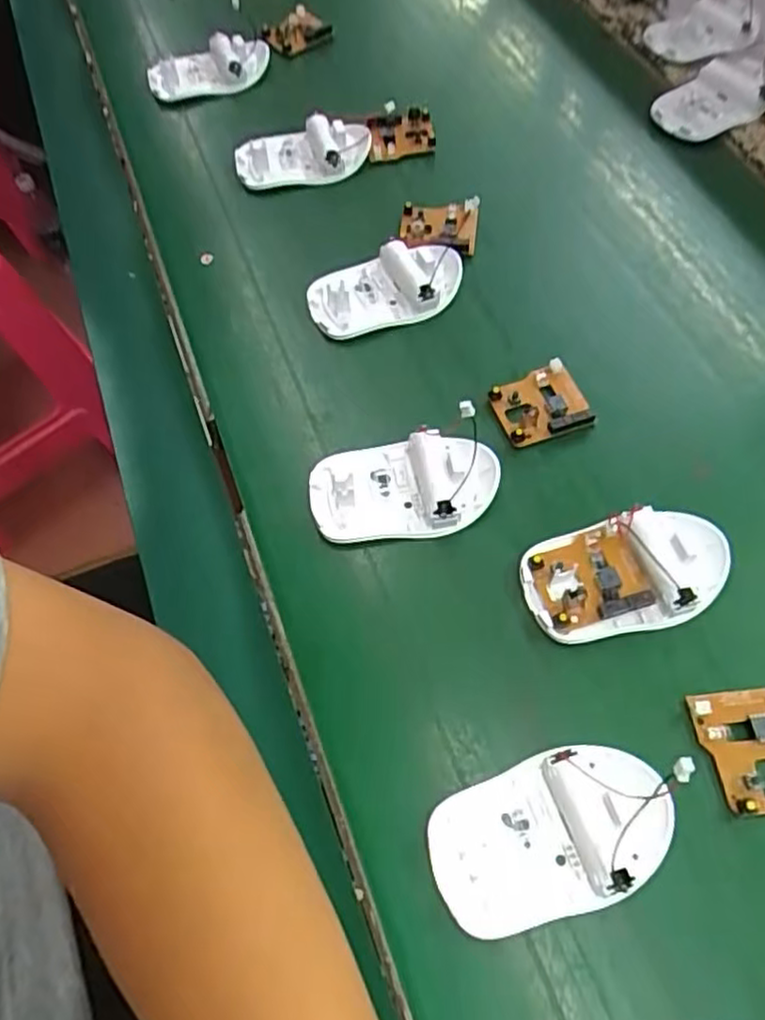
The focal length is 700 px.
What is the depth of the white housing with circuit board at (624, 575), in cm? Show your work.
Edge pixels: (522, 597), (731, 550)
True size ~ 10.2 cm
Size in the image = sqrt((731 - 522)**2 + (597 - 550)**2) = 214 px
Distance from the camera = focal length * true size / size in the image = 700 * 10.2 / 214 = 33.4 cm
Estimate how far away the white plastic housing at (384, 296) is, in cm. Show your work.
Edge pixels: (306, 304), (463, 267)
True size ~ 10.0 cm
Size in the image = sqrt((463 - 306)**2 + (304 - 267)**2) = 161 px
Distance from the camera = focal length * true size / size in the image = 700 * 10.0 / 161 = 43.5 cm
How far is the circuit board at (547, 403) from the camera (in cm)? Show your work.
Edge pixels: (499, 425), (579, 388)
True size ~ 4.9 cm
Size in the image = sqrt((579 - 499)**2 + (425 - 388)**2) = 88 px
Distance from the camera = focal length * true size / size in the image = 700 * 4.9 / 88 = 39.0 cm
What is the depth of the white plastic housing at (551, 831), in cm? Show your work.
Edge pixels: (431, 872), (673, 801)
True size ~ 10.1 cm
Size in the image = sqrt((673 - 431)**2 + (872 - 801)**2) = 252 px
Distance from the camera = focal length * true size / size in the image = 700 * 10.1 / 252 = 28.1 cm
